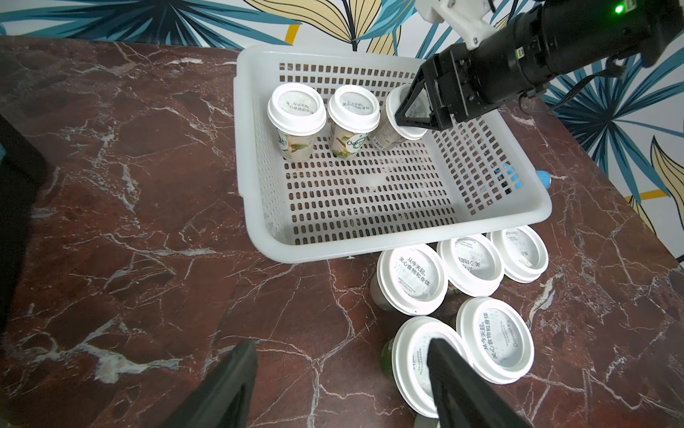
To line up the gripper with the lid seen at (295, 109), which way, left or right, should the lid be moved in the camera's view?
A) left
B) right

B

From the camera's view, which way, right or left, would the lid need to slide to meet the gripper?
A) right
B) left

A

